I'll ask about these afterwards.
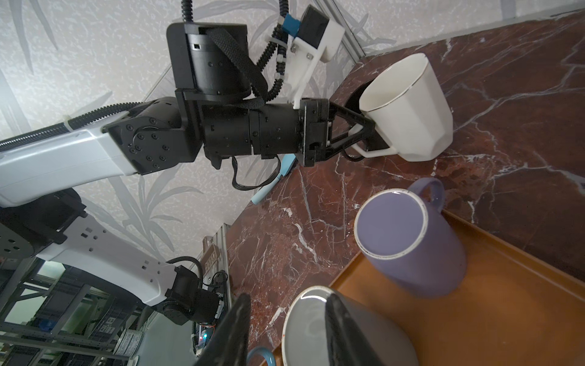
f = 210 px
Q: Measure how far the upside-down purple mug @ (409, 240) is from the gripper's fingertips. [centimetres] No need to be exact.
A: Measured from the fingertips, the upside-down purple mug @ (409, 240) is 14 cm away.
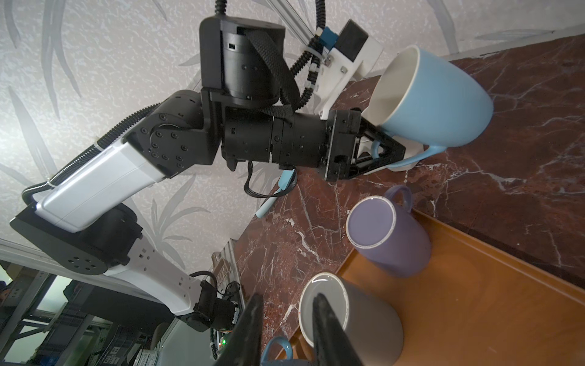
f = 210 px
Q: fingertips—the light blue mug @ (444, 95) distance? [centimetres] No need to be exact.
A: The light blue mug @ (444, 95) sits 23 cm from the gripper's fingertips.
